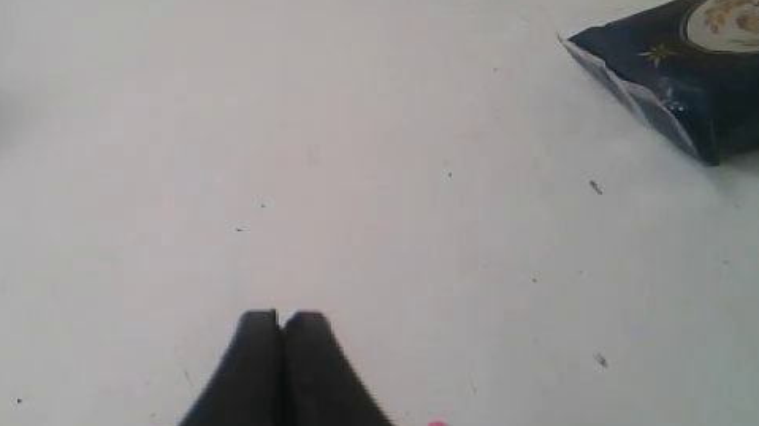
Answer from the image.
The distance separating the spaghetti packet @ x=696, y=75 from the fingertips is ten inches.
